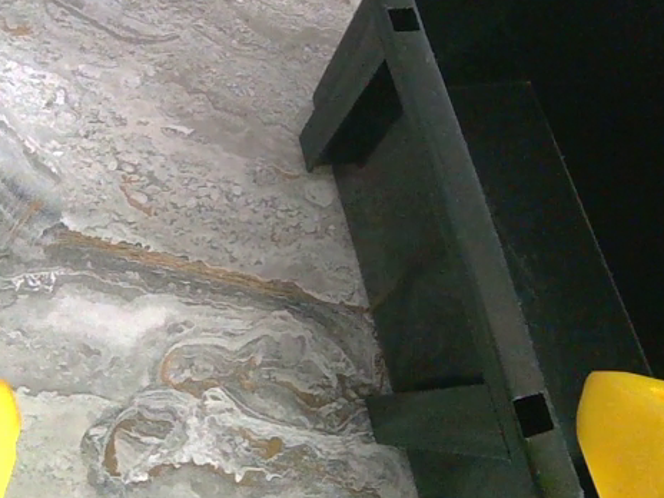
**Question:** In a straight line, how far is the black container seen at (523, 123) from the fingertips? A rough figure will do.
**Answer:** 18 cm

